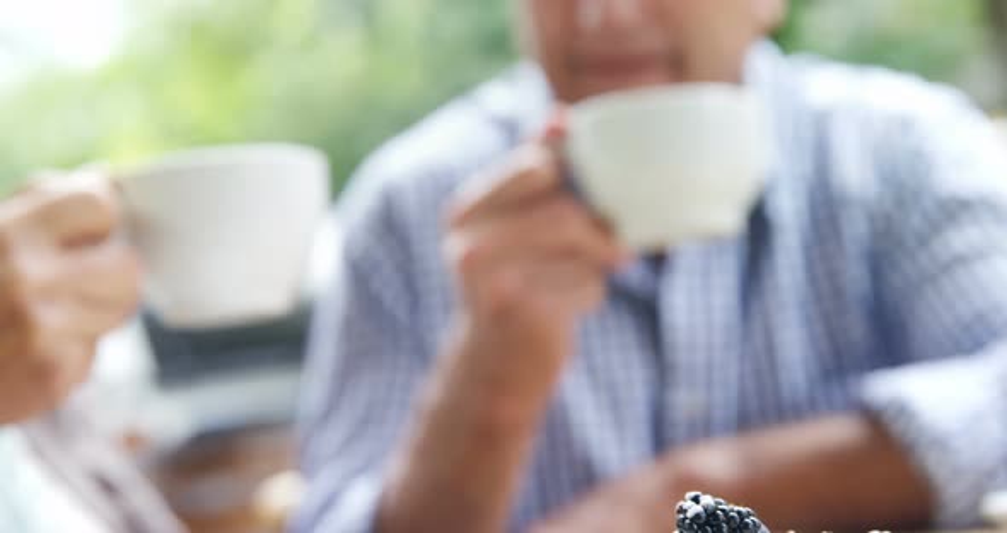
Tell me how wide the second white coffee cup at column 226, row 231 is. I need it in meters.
0.095 meters.
